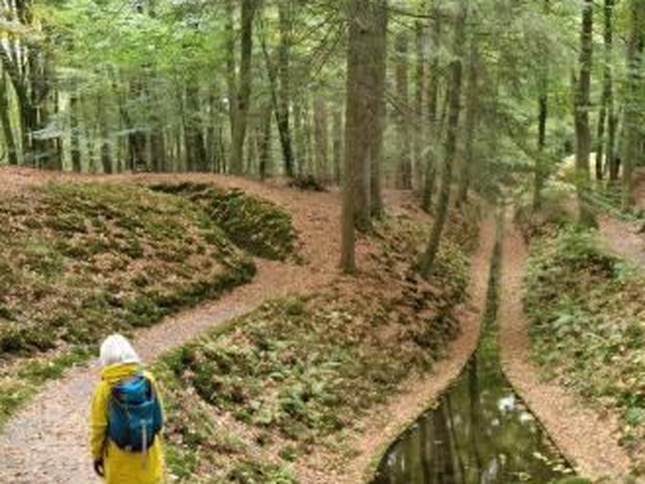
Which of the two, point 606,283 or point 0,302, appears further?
point 606,283

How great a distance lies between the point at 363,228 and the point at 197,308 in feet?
21.1

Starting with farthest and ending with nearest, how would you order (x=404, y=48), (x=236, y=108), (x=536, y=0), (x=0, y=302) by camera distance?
(x=404, y=48) → (x=236, y=108) → (x=536, y=0) → (x=0, y=302)

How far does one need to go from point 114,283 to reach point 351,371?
5268 millimetres

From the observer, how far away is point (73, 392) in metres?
11.2

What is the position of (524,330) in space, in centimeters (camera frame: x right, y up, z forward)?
(569, -248, 1957)

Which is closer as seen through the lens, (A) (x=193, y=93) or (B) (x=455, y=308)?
(B) (x=455, y=308)

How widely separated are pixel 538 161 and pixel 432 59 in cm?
419

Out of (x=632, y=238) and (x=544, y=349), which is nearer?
(x=544, y=349)

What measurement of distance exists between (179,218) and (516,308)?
10.3 meters

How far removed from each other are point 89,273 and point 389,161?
55.5 ft

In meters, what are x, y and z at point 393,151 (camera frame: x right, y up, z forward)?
(2.40, 2.94, 24.16)

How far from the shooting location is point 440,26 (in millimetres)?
17669

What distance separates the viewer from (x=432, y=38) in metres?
18.5

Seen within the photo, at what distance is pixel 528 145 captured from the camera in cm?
1958

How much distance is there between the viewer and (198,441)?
1051cm

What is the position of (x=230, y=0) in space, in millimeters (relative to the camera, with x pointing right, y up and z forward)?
(-1994, 5306, 16903)

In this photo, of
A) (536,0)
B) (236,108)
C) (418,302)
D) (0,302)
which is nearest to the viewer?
(0,302)

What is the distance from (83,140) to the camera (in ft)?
113

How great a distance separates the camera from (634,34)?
71.7ft

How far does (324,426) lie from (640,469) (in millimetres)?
5572

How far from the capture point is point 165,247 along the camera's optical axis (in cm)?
1763

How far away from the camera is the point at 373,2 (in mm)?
15545
